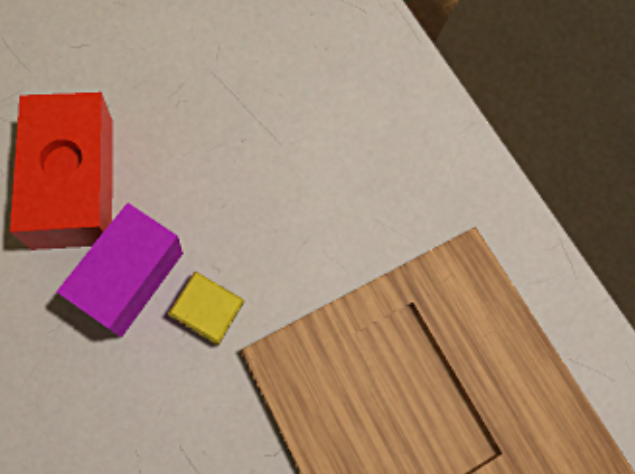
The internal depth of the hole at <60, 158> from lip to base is 0.009 meters.
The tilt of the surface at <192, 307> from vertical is 90 degrees.
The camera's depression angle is 72 degrees.
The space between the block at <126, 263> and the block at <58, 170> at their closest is 0.004 meters.
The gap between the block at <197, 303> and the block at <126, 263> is 0.013 meters.
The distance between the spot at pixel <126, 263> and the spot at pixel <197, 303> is 0.045 meters.
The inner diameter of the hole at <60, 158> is 0.022 meters.
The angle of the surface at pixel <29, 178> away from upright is 89 degrees.
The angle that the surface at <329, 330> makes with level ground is 0 degrees.
